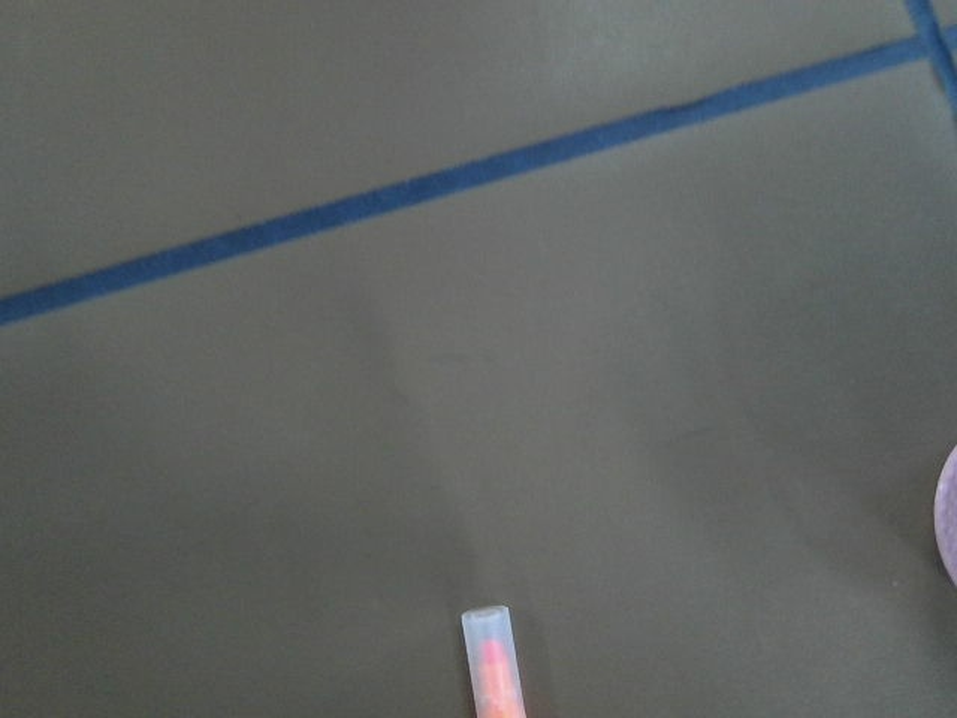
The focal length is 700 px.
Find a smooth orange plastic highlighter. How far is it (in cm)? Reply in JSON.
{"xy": [486, 627], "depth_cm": 22.7}
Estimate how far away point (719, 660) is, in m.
0.23
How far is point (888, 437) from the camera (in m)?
0.24
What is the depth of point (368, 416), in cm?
24.2
